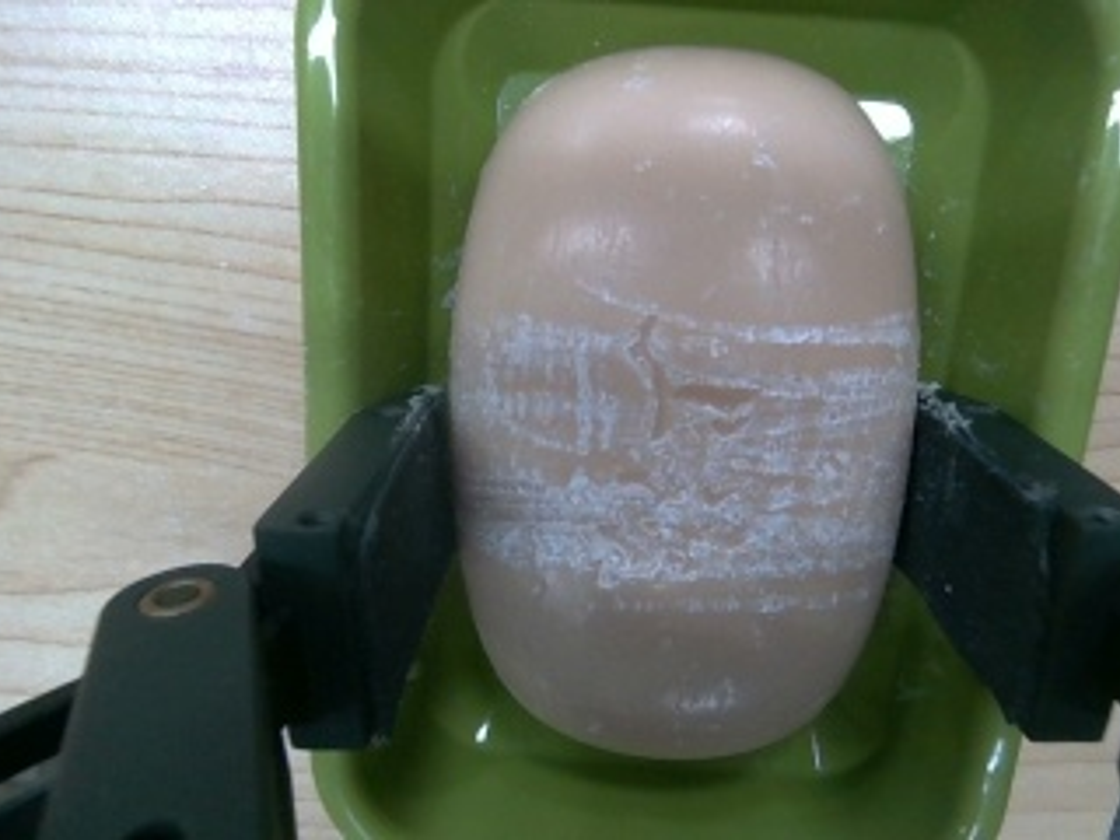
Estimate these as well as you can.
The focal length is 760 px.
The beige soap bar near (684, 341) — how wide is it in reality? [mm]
Approximately 48 mm
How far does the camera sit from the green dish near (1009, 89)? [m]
Approximately 0.103 m
